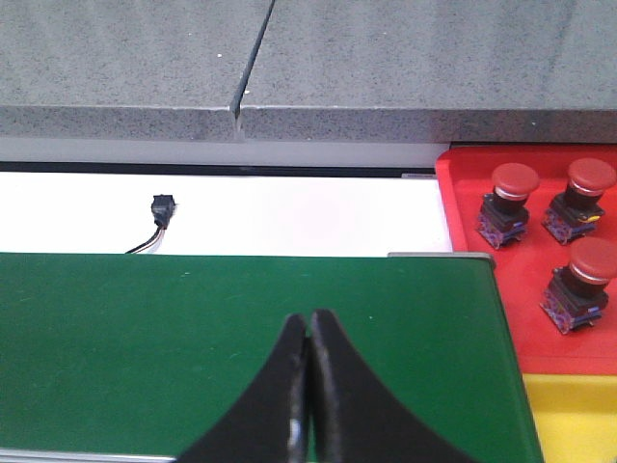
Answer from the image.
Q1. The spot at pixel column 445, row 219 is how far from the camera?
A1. Somewhere near 44.0cm.

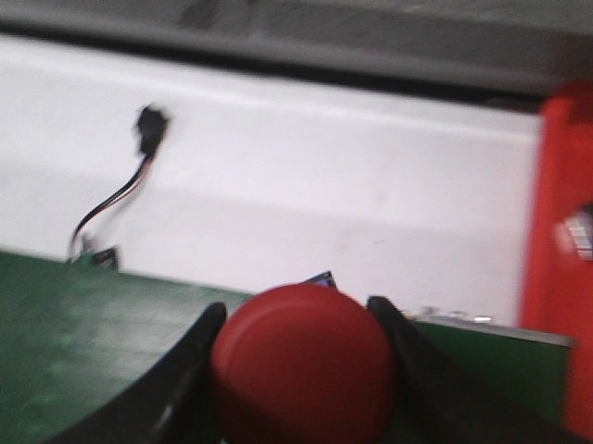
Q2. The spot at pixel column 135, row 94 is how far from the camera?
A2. Somewhere near 38.3cm.

